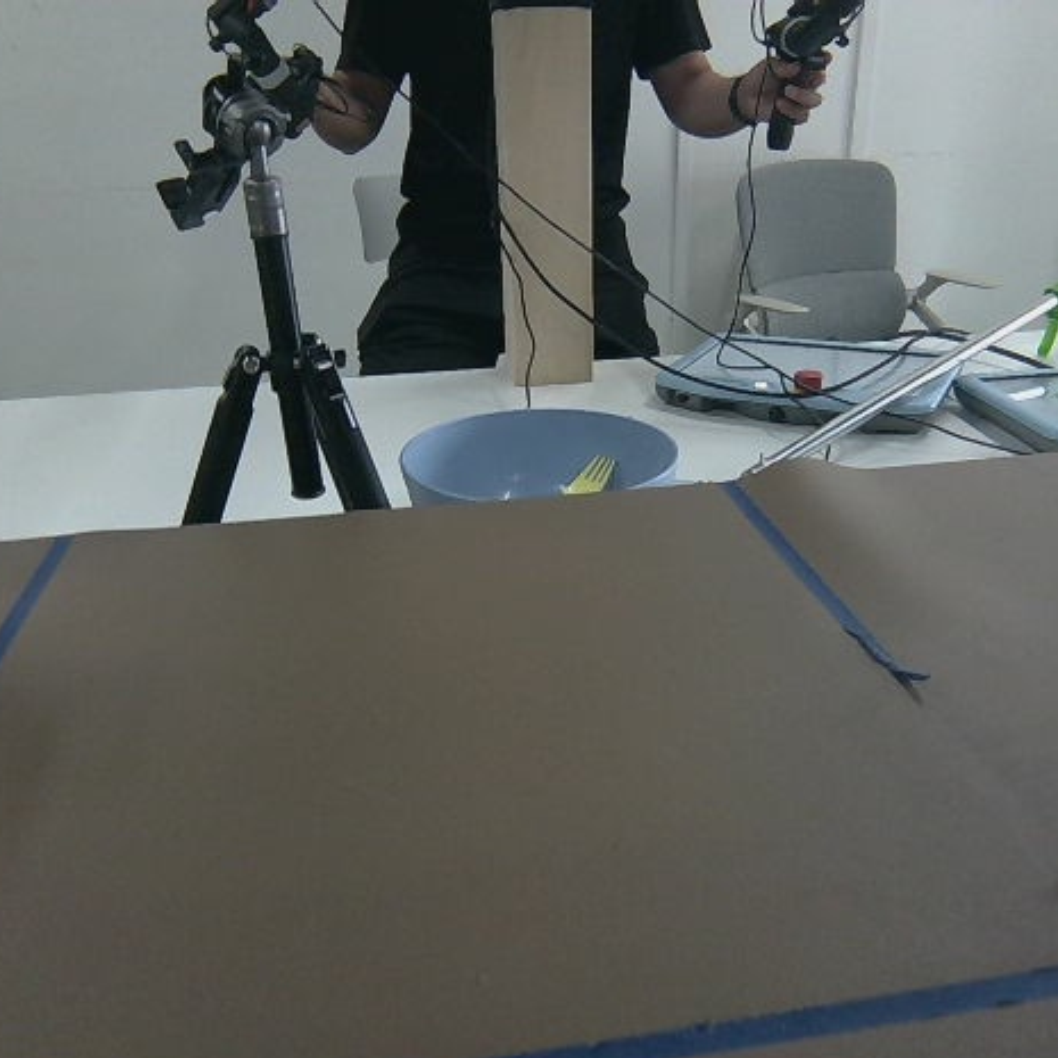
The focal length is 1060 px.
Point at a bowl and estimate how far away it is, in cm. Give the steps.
Location: (515, 453)
Edge pixels: (401, 464), (675, 441)
Size in the image = sqrt((675 - 401)^2 + (464 - 441)^2) = 275 px
Physical size: about 19.6 cm
Depth = focal length * physical size / size in the image = 1060 * 19.6 / 275 = 75.5 cm
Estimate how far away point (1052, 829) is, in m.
0.38
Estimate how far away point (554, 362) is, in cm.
116.7
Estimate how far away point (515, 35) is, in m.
1.02
